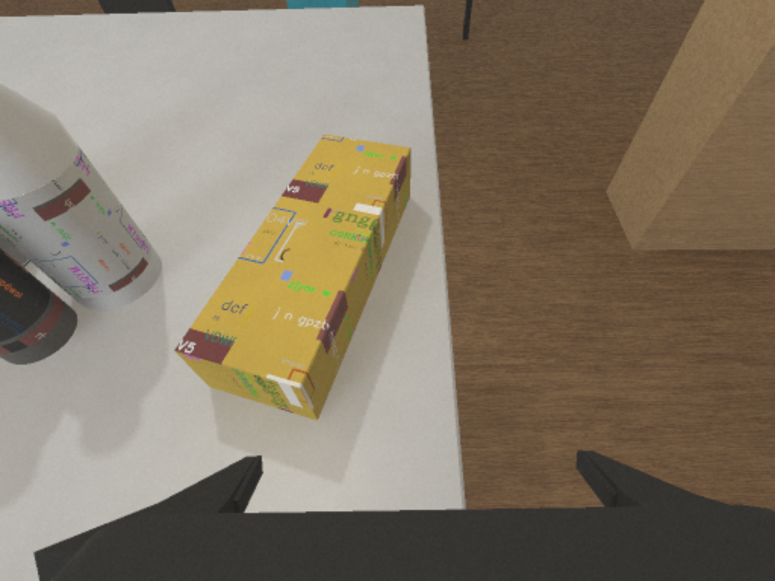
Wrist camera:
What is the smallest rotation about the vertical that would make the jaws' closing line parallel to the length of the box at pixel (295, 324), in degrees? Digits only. 72
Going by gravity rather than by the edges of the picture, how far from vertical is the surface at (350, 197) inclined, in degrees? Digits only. 90
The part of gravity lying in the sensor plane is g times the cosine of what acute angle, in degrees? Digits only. 54
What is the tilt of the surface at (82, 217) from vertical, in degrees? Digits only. 0
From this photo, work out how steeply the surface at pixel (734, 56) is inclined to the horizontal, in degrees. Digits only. 90
